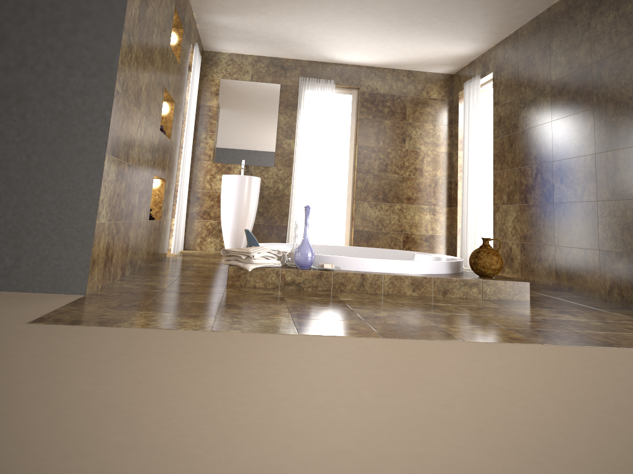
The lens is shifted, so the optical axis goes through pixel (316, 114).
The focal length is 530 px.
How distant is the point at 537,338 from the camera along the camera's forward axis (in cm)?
229

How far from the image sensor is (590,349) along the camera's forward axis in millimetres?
2157

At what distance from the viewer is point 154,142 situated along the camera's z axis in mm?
4119

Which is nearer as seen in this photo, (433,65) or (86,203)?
(86,203)

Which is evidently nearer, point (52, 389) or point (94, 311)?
point (52, 389)

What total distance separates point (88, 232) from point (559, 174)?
145 inches

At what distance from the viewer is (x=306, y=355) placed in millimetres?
1767

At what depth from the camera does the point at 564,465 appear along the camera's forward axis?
1041 mm

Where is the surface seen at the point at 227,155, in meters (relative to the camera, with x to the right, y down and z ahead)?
(-1.11, 0.51, 6.66)

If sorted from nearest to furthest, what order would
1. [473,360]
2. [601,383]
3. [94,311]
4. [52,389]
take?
[52,389]
[601,383]
[473,360]
[94,311]

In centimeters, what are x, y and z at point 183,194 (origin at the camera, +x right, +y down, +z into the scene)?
(-140, 84, 560)

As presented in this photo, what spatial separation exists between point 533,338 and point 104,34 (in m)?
2.59

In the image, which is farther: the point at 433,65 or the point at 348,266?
the point at 433,65

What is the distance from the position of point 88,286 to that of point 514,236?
13.0 ft

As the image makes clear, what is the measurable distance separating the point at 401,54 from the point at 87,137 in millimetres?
4423

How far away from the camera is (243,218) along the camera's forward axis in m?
6.15

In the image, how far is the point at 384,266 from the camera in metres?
3.61

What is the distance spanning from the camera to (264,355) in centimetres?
172

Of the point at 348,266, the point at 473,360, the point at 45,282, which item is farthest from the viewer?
the point at 348,266

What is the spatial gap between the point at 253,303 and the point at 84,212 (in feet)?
3.22

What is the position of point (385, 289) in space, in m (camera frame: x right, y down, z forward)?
(0.45, 1.13, 3.45)

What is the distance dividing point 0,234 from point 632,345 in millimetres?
2979

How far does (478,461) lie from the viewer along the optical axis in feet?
3.39
